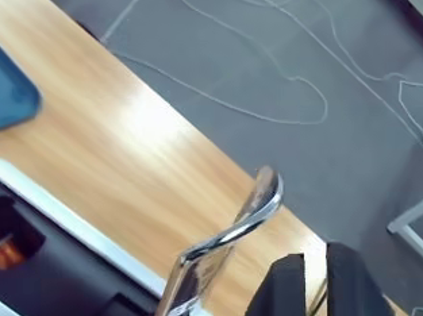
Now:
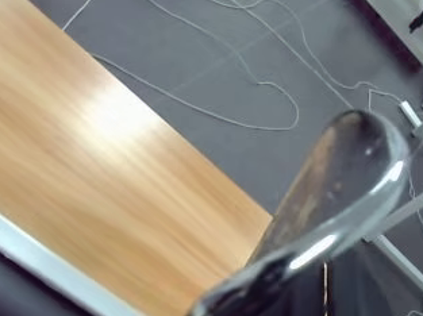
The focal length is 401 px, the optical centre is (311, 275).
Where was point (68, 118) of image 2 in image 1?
[108, 123]
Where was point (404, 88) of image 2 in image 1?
out of view
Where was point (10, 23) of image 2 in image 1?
[60, 43]
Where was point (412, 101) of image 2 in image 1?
out of view
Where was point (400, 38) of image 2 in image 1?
out of view
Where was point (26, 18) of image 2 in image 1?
[73, 38]
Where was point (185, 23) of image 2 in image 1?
[219, 24]
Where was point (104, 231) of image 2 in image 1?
[137, 217]
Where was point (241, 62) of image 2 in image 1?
[271, 59]
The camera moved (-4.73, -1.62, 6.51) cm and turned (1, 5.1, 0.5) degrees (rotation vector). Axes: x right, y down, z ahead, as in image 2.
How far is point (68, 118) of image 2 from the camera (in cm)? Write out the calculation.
In image 1: (108, 123)
Lens distortion: small
Without the rotation = (108, 123) rotated by (-1, -5.1, -0.5) degrees = (61, 125)
Parallax in x = 61 - 68 = -7 px, too small to triangulate
Depth ~ 43.1 cm
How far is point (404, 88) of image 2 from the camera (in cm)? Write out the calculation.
In image 1: out of view, so can't triangulate
Depth ~ 302.0 cm
